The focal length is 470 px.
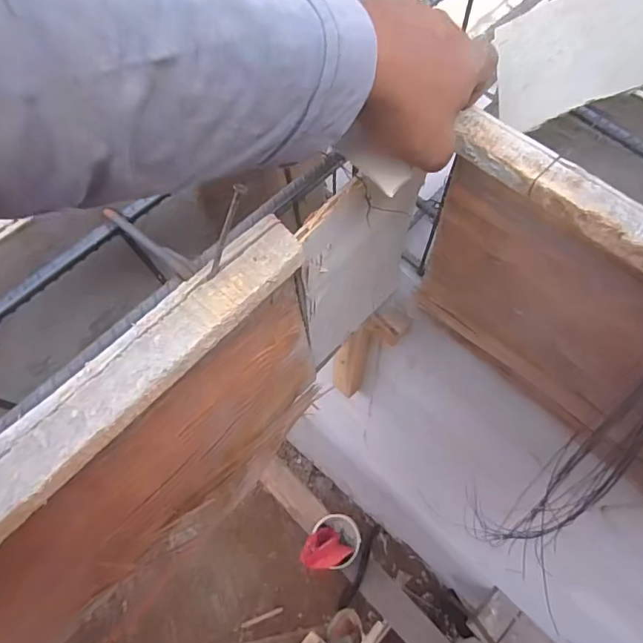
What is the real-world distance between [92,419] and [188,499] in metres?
0.25

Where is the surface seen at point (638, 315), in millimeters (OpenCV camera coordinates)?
(246, -5, 344)

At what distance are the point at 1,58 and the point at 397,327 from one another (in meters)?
0.57

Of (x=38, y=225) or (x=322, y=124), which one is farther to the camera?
(x=38, y=225)

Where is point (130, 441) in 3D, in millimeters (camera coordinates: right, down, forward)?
(-131, 83, 343)

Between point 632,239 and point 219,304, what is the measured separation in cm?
25.9

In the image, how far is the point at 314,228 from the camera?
0.32 m

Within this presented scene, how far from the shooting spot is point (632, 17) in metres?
0.27

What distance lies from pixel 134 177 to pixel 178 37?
5.2 cm

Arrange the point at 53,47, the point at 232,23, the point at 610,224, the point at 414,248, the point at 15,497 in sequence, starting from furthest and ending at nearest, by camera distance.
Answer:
1. the point at 414,248
2. the point at 610,224
3. the point at 15,497
4. the point at 232,23
5. the point at 53,47

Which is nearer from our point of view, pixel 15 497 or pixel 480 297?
pixel 15 497

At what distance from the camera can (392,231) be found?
45.9cm

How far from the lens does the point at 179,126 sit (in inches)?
6.52

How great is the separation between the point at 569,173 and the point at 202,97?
10.02 inches

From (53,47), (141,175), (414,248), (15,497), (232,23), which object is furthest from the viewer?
(414,248)

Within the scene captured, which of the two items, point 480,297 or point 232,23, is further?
point 480,297

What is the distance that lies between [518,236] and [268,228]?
0.709 feet

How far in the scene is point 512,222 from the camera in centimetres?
37.9

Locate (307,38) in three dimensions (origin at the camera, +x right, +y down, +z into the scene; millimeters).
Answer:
(-5, -106, 174)

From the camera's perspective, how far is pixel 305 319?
1.411 ft

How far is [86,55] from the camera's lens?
0.433 ft

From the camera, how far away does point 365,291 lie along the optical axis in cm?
54.9

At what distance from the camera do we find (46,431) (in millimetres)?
256
